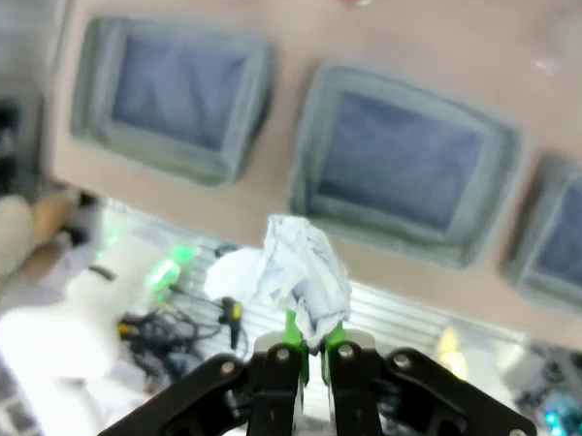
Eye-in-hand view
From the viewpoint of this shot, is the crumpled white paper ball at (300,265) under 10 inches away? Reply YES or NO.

YES

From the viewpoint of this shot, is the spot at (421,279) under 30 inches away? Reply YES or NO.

YES

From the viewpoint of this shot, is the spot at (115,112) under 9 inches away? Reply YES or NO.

NO

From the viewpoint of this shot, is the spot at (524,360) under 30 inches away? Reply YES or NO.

NO

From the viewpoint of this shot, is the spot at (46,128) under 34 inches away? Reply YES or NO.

NO

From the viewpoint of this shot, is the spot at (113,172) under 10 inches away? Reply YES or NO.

NO

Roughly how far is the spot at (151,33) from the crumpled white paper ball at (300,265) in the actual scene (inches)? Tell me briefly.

19.8 inches

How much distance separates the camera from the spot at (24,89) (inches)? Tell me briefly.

Approximately 49.1 inches.

